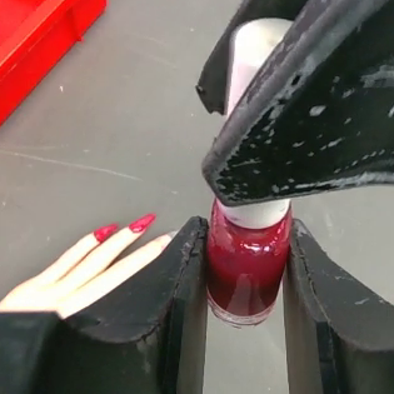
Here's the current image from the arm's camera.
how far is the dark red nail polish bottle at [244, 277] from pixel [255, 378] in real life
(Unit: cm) 27.2
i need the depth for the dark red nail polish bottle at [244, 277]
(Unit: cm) 11.1
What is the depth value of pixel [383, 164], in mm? 78
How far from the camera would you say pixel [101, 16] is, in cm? 48.9
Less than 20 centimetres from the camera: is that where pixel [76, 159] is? no
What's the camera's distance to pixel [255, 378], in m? 0.357
